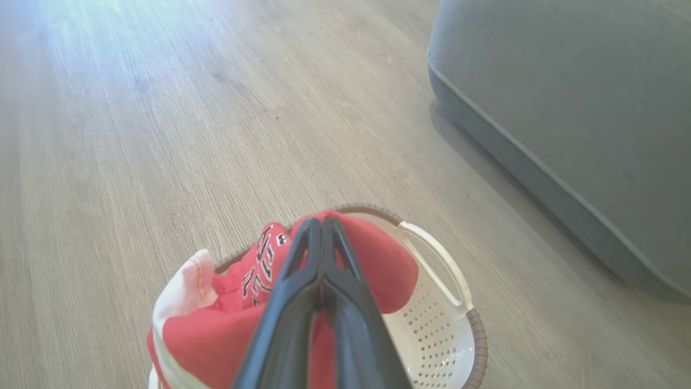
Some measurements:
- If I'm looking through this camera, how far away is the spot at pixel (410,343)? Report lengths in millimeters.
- Approximately 447 mm
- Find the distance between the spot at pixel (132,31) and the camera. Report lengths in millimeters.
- Approximately 812 mm
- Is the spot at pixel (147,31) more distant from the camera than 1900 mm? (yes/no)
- No
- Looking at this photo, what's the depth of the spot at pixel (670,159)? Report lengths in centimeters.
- Approximately 35.0 cm
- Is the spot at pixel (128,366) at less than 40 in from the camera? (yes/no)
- Yes
